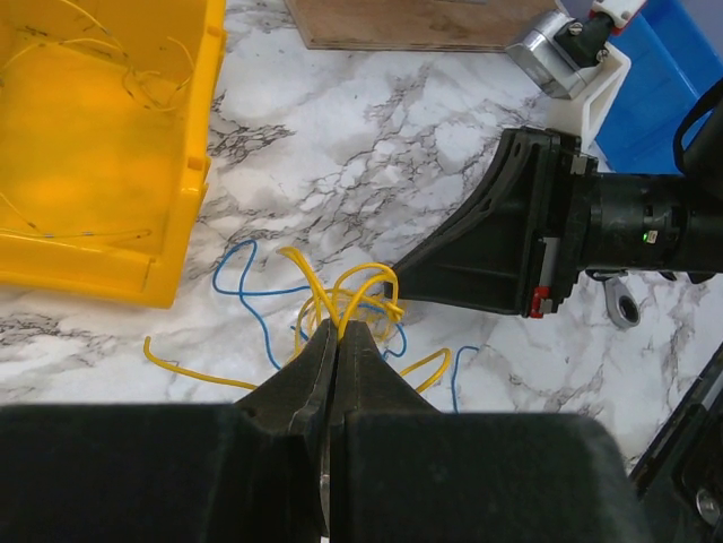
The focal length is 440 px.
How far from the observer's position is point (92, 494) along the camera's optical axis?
30 mm

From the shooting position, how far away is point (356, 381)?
0.09 m

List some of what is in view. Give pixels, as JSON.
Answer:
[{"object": "cables", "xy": [368, 284]}]

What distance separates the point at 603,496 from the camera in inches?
1.20

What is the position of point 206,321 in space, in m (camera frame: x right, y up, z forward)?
(-0.094, -0.027, 0.262)

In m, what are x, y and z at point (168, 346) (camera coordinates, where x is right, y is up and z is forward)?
(-0.110, -0.039, 0.248)

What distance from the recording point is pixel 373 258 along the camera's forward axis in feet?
1.09

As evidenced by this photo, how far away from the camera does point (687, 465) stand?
40.2 centimetres

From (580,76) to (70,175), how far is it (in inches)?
11.10

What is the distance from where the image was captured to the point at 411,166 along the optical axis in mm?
388

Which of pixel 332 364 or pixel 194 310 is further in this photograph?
pixel 194 310

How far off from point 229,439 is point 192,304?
24.6 cm

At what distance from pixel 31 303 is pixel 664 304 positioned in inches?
22.67

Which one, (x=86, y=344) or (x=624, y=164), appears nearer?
(x=86, y=344)

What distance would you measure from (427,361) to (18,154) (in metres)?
0.28

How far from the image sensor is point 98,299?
240 mm

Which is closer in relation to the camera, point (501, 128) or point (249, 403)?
point (249, 403)

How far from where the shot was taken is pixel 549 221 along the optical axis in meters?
0.24
